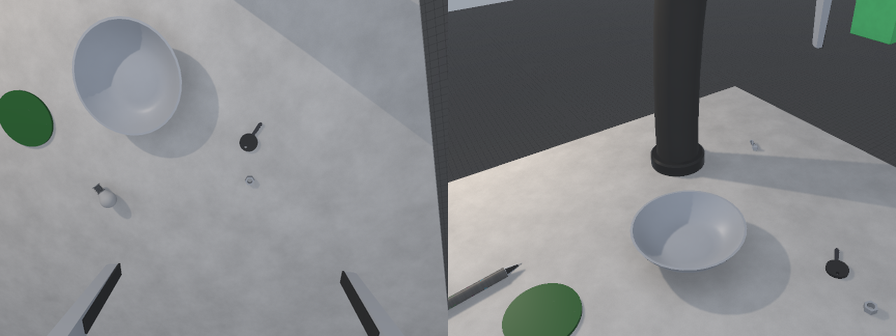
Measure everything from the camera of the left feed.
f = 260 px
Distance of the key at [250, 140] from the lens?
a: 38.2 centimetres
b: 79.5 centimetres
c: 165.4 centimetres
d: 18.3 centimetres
a
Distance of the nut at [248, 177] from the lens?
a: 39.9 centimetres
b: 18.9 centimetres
a
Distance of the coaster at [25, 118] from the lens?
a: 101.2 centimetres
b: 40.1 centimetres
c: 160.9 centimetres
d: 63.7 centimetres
b
